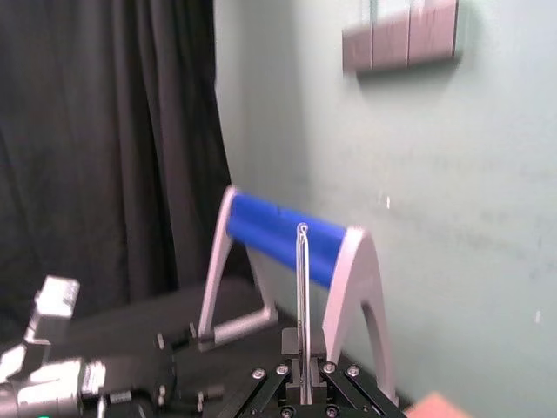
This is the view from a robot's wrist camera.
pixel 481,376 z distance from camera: 26.3 in
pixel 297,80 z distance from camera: 38.1 in
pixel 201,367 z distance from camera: 22.0 in
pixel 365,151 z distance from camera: 32.0 in
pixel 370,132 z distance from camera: 31.1 in
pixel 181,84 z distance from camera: 35.8 in
